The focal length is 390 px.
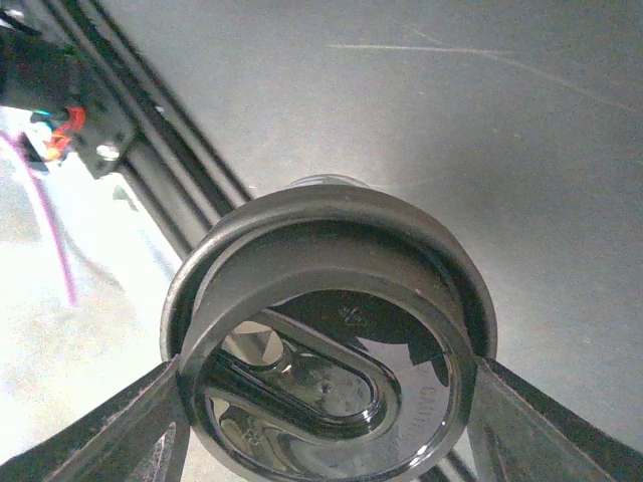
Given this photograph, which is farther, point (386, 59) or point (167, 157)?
point (167, 157)

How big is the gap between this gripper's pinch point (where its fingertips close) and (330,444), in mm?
17

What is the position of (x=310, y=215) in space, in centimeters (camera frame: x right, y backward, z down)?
(-0.1, -8.8, -0.6)

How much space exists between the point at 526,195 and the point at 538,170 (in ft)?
0.050

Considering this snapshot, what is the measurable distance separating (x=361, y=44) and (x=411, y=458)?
0.802ft

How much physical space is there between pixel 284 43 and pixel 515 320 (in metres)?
0.243

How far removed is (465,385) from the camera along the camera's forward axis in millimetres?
88

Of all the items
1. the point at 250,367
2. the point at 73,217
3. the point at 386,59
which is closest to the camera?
the point at 250,367

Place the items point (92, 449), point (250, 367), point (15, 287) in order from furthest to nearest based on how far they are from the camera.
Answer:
point (15, 287) > point (250, 367) > point (92, 449)

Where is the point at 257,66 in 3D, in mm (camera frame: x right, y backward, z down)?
(-45, -292, -131)

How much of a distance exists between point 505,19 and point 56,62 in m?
0.346

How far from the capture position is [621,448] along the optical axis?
0.178 feet

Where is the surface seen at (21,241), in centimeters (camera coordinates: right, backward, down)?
(-33.1, -43.4, -0.1)

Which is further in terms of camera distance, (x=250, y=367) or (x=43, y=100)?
(x=43, y=100)

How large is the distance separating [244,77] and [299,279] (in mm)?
262

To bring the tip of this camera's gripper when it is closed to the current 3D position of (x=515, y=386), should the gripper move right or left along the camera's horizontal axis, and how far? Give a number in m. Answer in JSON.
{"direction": "right", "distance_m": 0.035}

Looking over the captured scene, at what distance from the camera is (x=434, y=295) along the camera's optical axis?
0.083 metres

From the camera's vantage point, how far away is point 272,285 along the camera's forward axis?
0.078 meters

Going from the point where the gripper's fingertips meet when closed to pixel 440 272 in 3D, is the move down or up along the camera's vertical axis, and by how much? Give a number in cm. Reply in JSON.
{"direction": "up", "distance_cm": 2.6}

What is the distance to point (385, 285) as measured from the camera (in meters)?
0.078

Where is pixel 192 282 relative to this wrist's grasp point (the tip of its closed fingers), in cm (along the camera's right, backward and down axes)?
(-3.4, -0.2, -2.3)

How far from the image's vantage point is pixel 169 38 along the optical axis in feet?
1.061

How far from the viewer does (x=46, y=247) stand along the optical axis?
418 millimetres

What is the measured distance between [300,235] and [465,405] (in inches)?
2.13

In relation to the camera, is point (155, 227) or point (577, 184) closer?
point (577, 184)

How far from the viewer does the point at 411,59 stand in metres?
0.246

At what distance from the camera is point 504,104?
0.746 feet
